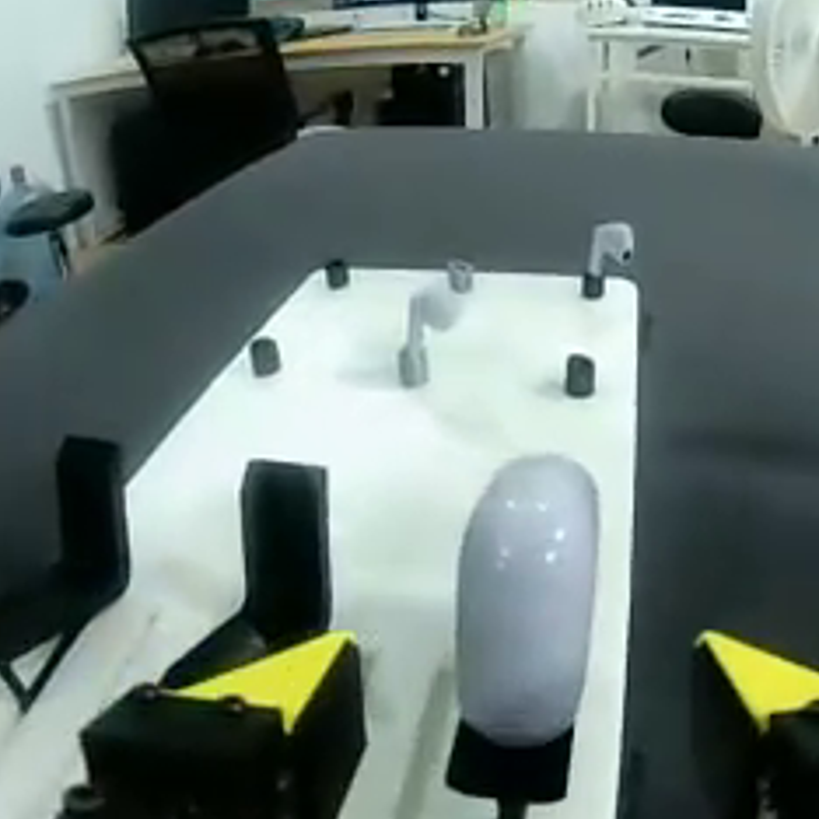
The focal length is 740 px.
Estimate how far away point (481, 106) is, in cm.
214.8
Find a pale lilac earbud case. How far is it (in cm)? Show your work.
Location: (526, 582)
Edges: (461, 597), (590, 605)
Apparent span = √((590 − 461)² + (605 − 597)²) = 129 px
Physical span ≈ 2.1 cm
Depth = focal length × physical span ÷ apparent span = 740 × 2.1 ÷ 129 = 12.0 cm
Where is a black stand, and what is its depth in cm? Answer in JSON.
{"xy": [509, 764], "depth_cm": 11.2}
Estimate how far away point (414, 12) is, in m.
2.397
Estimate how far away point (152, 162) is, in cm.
267.1
